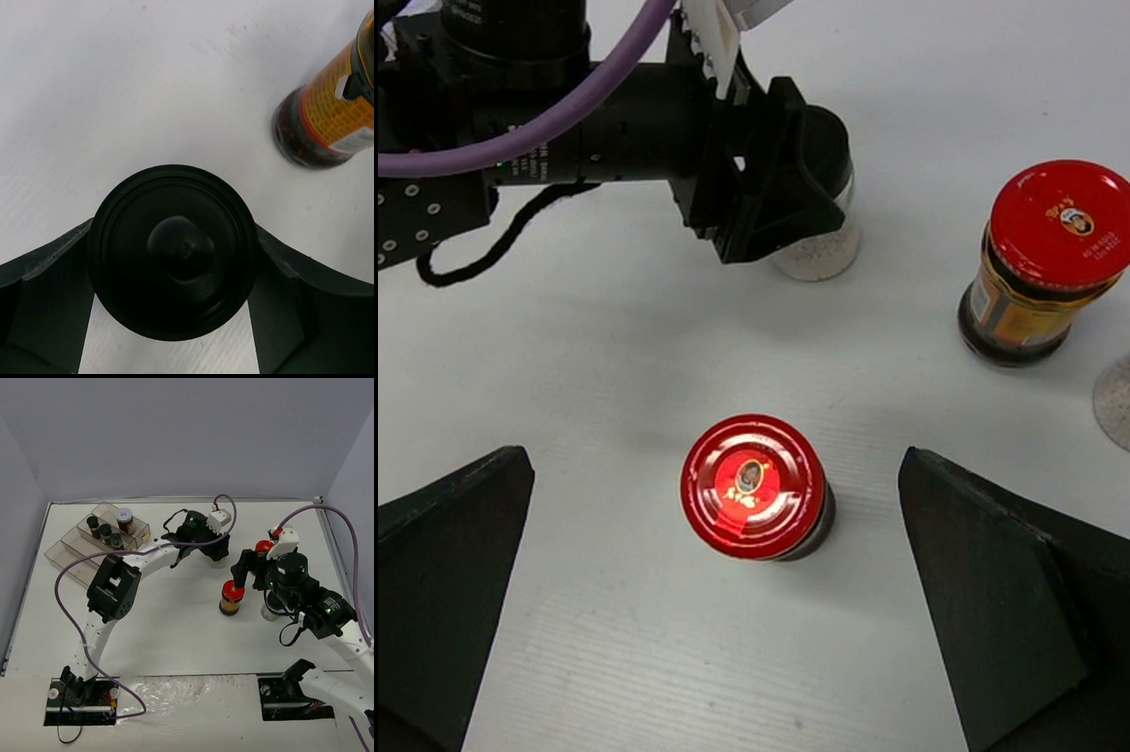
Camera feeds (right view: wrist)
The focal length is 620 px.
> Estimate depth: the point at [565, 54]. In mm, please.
234 mm
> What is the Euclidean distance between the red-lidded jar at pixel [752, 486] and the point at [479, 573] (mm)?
171 mm
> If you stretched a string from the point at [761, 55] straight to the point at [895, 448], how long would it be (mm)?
345 mm
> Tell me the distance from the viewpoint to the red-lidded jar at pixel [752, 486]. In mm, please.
278 mm
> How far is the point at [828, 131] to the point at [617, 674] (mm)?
357 mm
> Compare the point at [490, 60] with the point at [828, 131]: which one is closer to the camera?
The point at [490, 60]
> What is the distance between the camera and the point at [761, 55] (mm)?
515 mm
